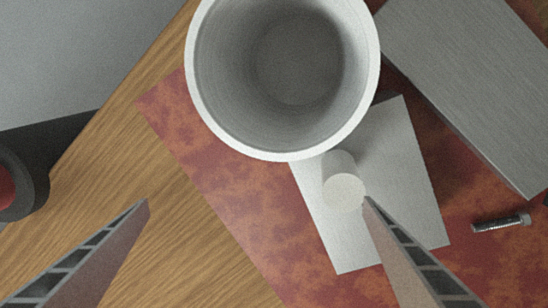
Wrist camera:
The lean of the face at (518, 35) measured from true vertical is 90 deg.
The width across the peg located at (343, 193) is 1.0in.
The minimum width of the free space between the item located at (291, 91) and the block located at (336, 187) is 0.3in.
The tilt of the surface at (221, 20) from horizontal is 90 deg.
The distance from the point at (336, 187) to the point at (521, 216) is 7.3in.
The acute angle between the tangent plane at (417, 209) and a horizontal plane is 0 deg.
